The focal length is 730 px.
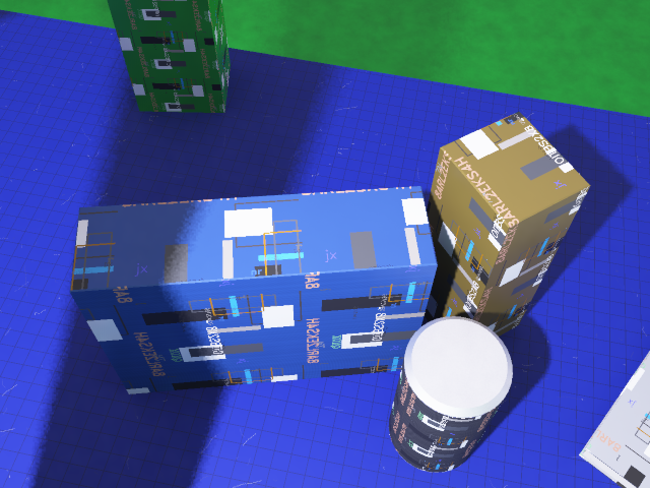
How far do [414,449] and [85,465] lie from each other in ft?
0.766

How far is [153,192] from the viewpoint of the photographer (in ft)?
2.145

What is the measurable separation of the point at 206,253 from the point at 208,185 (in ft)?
0.775

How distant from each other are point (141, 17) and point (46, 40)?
20.1 cm

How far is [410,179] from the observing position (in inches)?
26.19

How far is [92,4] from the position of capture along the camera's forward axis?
2.064m

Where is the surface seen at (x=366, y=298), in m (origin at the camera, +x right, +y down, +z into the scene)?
(0.026, 0.034, 0.458)

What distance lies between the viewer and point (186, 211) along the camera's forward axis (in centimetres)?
44.9

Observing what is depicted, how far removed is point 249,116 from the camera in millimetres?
705

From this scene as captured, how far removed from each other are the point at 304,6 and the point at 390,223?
69.31 inches

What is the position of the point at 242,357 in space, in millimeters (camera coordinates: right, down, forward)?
(-58, 80, 514)

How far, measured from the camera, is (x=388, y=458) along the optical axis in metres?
0.525

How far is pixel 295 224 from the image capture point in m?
0.445

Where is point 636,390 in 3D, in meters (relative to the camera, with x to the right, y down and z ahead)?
(0.234, 0.110, 0.538)

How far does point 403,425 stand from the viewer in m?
0.479

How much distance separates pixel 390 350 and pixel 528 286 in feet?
0.360

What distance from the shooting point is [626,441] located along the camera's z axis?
516 mm

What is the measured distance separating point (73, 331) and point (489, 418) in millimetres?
331
